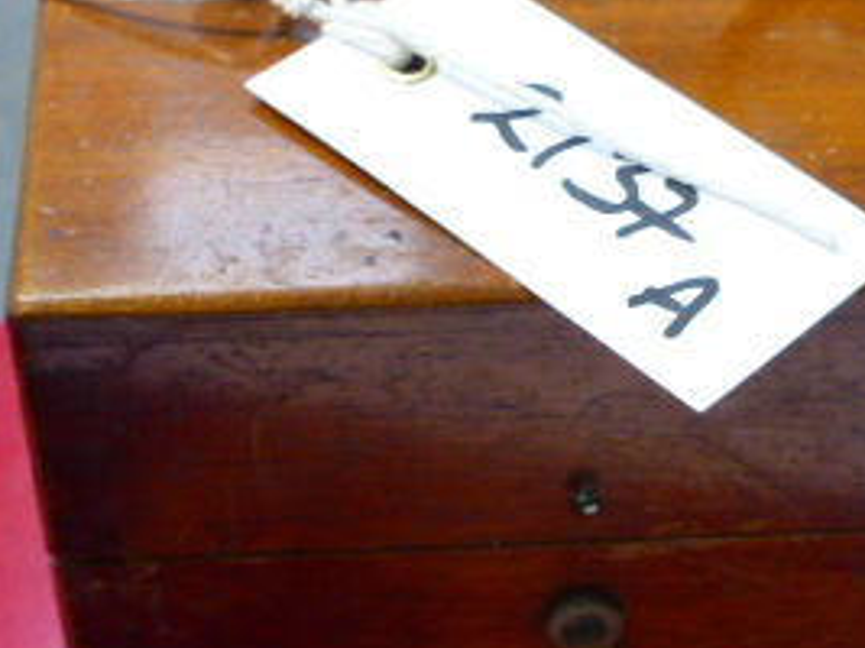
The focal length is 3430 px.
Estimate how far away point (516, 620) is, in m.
0.50
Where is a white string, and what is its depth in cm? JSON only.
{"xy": [335, 24], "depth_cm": 49.2}
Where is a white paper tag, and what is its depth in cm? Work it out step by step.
Location: (588, 192)
Opposite edges: (315, 43), (827, 309)
Size in pixels = √((827 - 315)² + (309 - 43)²) = 577 px
Physical size ≈ 8.0 cm
Distance from the camera = focal length · physical size / size in pixels = 3430 · 8.0 / 577 = 47.6 cm
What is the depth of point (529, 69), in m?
0.49
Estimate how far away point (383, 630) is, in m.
0.50
